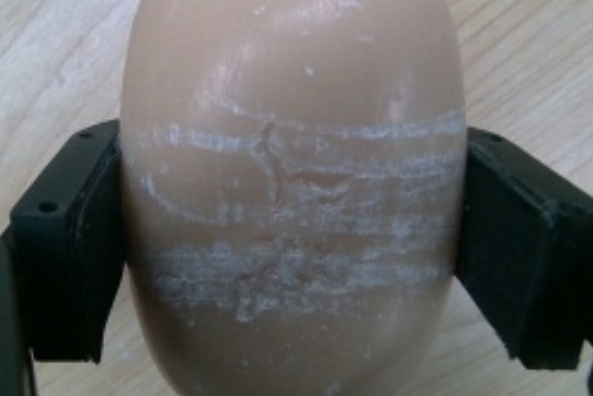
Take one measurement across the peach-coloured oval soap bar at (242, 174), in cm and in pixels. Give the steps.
True span ≈ 4.8 cm
Edges: (123, 174), (462, 174)
Span in pixels = 462 - 123 = 339 px
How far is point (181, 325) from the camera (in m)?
0.08
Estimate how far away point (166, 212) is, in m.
0.07
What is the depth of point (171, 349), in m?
0.08
